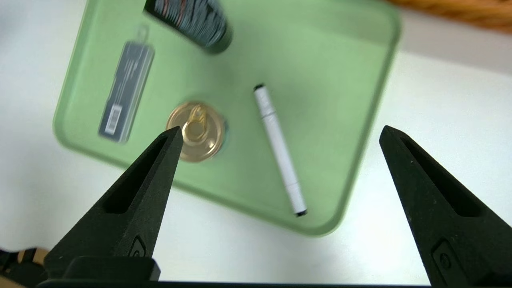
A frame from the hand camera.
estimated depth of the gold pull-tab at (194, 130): 0.280 meters
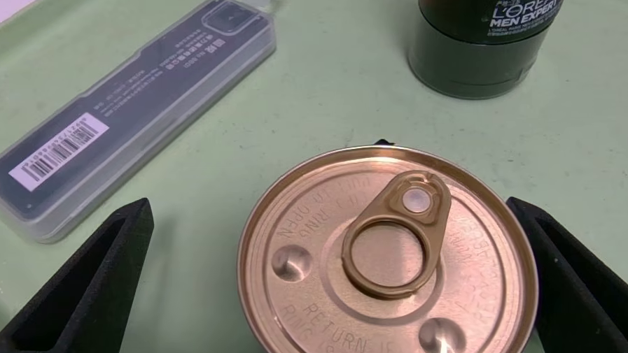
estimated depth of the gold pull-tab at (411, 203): 0.110 meters
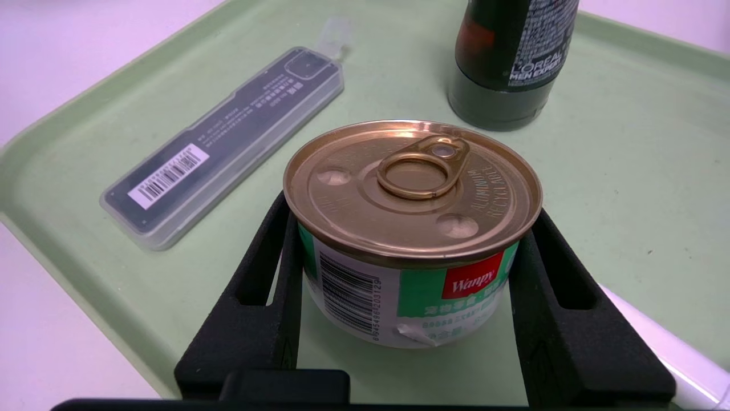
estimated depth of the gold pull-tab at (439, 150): 0.112 meters
